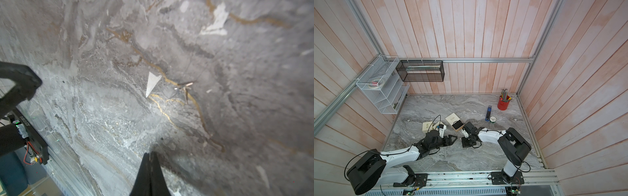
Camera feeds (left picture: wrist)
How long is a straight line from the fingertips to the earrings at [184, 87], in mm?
Close to 65 mm.
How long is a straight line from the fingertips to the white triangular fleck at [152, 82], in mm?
Close to 62 mm.
